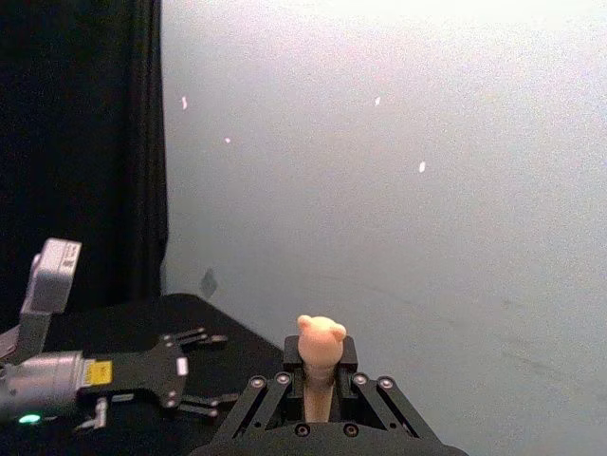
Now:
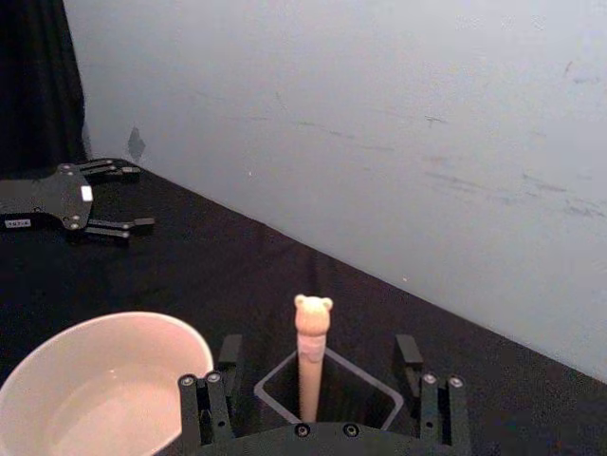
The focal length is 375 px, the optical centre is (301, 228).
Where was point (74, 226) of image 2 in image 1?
[170, 404]
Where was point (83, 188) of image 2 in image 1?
[180, 361]
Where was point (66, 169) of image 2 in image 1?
[166, 340]
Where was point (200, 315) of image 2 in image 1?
out of view
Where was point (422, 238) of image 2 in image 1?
[503, 421]
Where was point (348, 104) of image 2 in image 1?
[419, 277]
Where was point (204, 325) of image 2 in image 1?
out of view
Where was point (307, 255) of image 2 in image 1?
hidden
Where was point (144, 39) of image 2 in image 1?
[229, 199]
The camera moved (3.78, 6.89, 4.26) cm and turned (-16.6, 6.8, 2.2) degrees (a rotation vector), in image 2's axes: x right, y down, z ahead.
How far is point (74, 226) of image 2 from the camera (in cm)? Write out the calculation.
Match in image 1: (170, 404)
Lens distortion: small
Without the rotation = (170, 404) rotated by (16.6, -6.8, -2.2) degrees = (137, 295)
Shift in y = 295 - 226 = 69 px
Pixels from centre = 295 - 228 = 67 px
Depth = (focal length * move down - pixels from centre * move ahead) / shift = (375 * 6.89 - 67 * 4.26) / 69 = (2583.75 - 285.42) / 69 = 2298.33 / 69 = 33.3 cm
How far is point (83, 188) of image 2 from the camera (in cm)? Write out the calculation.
Match in image 1: (180, 361)
Lens distortion: small
Without the rotation = (180, 361) rotated by (16.6, -6.8, -2.2) degrees = (141, 256)
Shift in y = 256 - 188 = 68 px
Pixels from centre = 256 - 228 = 28 px
Depth = (focal length * move down - pixels from centre * move ahead) / shift = (375 * 6.89 - 28 * 4.26) / 68 = (2583.75 - 119.28) / 68 = 2464.47 / 68 = 36.2 cm
